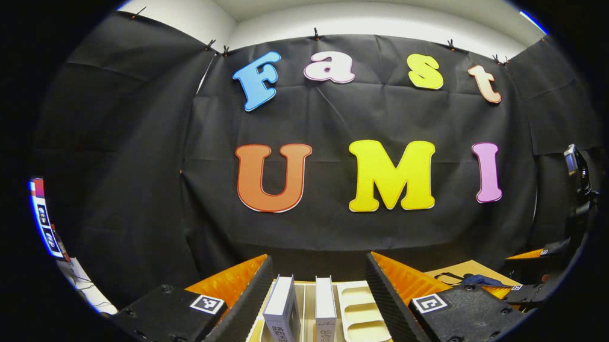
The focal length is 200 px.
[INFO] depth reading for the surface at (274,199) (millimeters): 654
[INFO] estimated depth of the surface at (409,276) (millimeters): 84
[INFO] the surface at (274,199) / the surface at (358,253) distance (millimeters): 380
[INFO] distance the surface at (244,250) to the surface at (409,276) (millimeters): 737
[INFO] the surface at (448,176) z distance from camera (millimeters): 572
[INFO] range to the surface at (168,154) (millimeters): 614
